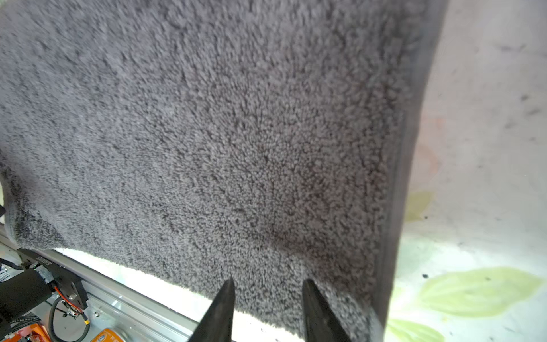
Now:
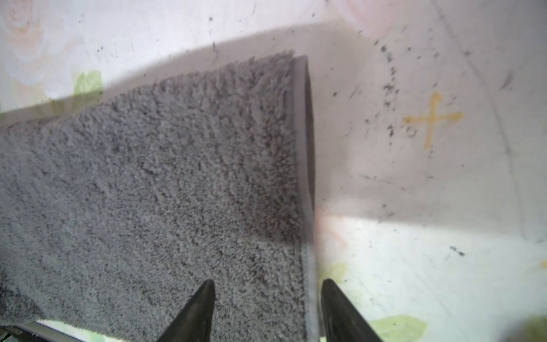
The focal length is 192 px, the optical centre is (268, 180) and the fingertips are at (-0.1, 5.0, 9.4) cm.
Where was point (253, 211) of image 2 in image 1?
[324, 87]
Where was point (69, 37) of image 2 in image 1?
out of view
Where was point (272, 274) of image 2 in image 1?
[337, 189]
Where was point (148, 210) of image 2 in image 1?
[173, 97]
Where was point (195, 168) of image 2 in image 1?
[243, 10]
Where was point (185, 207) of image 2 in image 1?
[222, 86]
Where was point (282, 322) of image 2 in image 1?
[343, 255]
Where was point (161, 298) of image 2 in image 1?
[184, 224]
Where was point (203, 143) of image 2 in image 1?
out of view
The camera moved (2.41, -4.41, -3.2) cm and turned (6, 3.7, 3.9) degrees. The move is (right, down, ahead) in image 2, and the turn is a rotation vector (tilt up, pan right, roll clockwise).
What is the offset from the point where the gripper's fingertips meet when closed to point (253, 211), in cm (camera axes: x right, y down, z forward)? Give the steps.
In image 1: (324, 87)
Lens distortion: small
With the camera's turn undone = (324, 87) rotated by (-6, -3.7, -3.9) degrees = (303, 109)
Disparity in y = 109 - 211 = -102 px
Pixels from centre = 109 - 180 = -71 px
Depth = (focal length · move down - pixels from centre · move ahead) / disparity = (192 · (-4.41) - (-71) · (-3.2)) / (-102) = (-846.72 - 227.2) / (-102) = -1073.92 / (-102) = 10.5 cm
Right of the camera = (x - centre x) · depth / focal length = (253 - 268) · 10.5 / 192 = -0.8 cm
Down from the camera = (y - centre y) · depth / focal length = (211 - 180) · 10.5 / 192 = 1.7 cm
Offset = (right, down, depth) - fingertips = (-0.8, 1.7, 10.5) - (-0.1, 5.0, 9.4) = (-0.7, -3.3, 1.1) cm
Between the fingers? no
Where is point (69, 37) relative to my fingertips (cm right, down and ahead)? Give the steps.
In image 1: out of view, so can't triangulate
Estimated depth ≈ 15.5 cm
Right of the camera ≈ -16.0 cm
Down from the camera ≈ -10.9 cm
Offset = (right, down, depth) - fingertips = (-16.0, -10.9, 15.5) - (-0.1, 5.0, 9.4) = (-15.9, -15.9, 6.1) cm
Between the fingers? no
